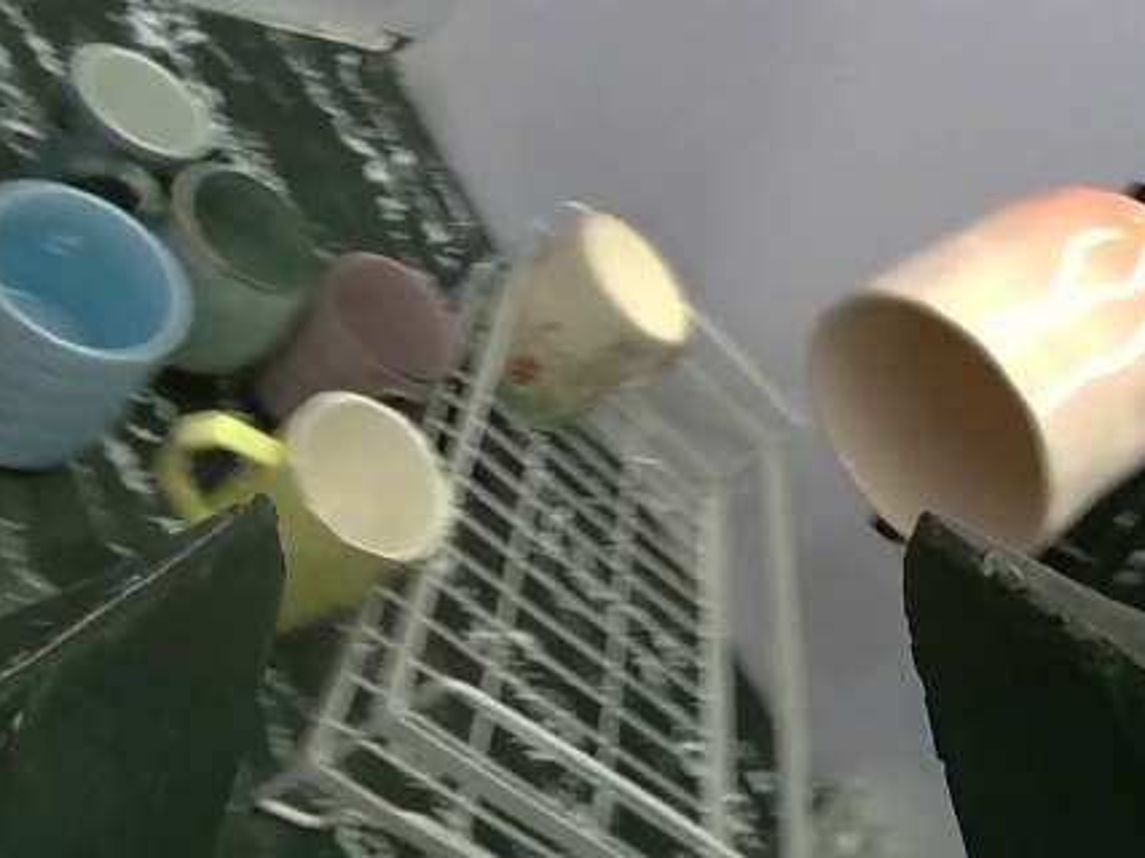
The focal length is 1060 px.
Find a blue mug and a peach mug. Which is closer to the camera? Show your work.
Blue mug: at (20, 344), depth ≈ 40.8 cm
Peach mug: at (1039, 352), depth ≈ 26.1 cm
Compare the depths: 26.1 < 40.8
Closer to the camera: peach mug
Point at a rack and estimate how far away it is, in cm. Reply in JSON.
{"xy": [526, 719], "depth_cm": 60.5}
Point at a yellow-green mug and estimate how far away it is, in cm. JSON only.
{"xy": [360, 492], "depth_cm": 44.2}
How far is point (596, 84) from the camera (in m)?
0.878
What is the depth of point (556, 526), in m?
0.715
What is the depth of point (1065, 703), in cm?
9.6
